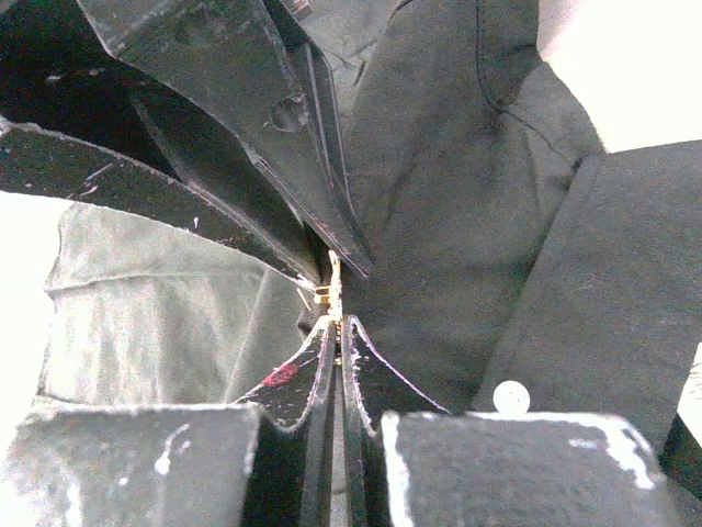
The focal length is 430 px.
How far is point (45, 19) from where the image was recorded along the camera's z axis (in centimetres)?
6.8

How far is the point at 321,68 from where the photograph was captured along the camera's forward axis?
14.5cm

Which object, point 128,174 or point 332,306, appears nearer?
point 128,174

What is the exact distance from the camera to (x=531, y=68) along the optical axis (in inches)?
6.93

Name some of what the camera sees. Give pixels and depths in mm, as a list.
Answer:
- brooch (331,288): 150 mm

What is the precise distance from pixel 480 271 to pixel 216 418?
15.4cm

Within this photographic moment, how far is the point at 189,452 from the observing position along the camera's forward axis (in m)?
0.03

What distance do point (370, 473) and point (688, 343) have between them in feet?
0.43

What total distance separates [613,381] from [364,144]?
14.3 centimetres

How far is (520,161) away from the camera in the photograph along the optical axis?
169 mm

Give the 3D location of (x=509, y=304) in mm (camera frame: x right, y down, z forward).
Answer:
(61, 14, 164)

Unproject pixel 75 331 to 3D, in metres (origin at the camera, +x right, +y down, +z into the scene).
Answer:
(-0.264, 0.061, 0.408)

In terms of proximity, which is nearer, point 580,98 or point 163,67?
point 163,67

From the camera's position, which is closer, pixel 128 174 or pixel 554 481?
pixel 554 481

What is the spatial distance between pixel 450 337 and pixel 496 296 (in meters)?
0.03

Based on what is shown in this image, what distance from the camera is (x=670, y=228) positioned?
5.51 inches

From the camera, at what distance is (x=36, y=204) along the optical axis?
54.7 centimetres

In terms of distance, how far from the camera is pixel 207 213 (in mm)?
115
